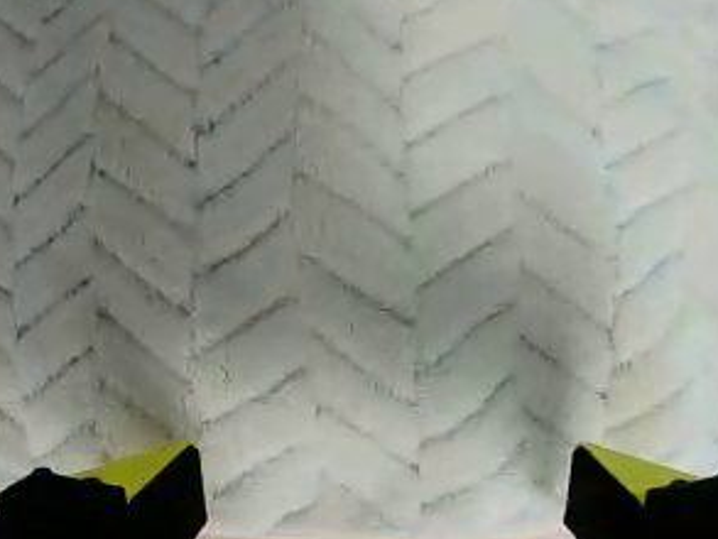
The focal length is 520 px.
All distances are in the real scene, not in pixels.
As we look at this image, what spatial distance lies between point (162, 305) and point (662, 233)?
12.4cm

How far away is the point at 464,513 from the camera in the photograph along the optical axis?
0.111 m

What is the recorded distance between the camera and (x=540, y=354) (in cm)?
11.3

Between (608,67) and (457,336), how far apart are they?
83 millimetres

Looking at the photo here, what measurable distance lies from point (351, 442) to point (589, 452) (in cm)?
5.2

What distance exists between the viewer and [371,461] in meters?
0.111

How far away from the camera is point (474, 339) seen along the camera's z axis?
11.3 cm

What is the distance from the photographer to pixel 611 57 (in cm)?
12.0

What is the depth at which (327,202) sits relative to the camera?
114mm

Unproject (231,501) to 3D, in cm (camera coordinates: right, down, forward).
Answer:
(-3.0, 5.4, 11.0)

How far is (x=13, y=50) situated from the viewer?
11.6cm

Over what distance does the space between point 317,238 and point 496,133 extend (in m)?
0.049

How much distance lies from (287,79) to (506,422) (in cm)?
9.5

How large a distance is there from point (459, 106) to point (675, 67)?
0.228 ft

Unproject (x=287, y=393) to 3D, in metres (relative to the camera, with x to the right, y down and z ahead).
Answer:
(-0.016, 0.027, 0.111)

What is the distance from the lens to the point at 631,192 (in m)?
0.117

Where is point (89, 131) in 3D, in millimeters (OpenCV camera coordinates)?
(-68, -35, 115)

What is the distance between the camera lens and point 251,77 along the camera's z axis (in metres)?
0.116
